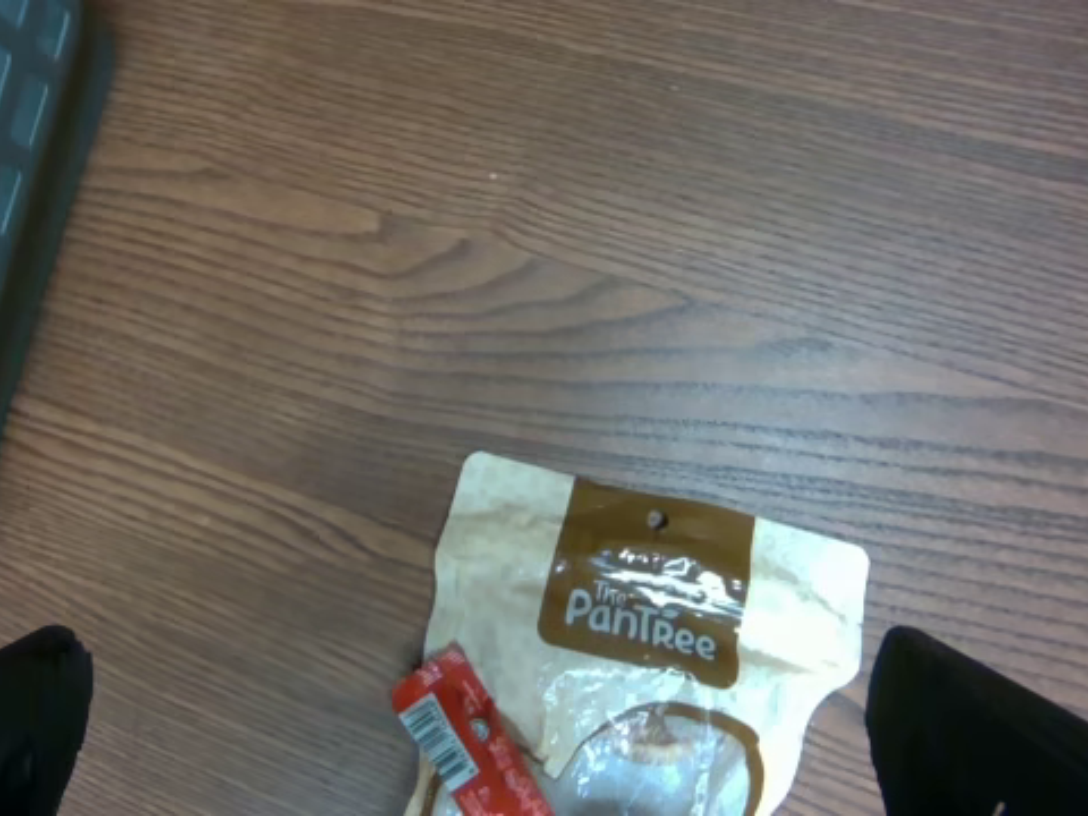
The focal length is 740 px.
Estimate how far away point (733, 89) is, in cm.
29.8
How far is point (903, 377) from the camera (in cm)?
27.8
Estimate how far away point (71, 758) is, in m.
0.091
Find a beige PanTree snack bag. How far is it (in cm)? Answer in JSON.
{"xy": [649, 613], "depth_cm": 26.8}
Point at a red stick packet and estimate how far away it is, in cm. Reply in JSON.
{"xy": [447, 712], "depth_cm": 27.2}
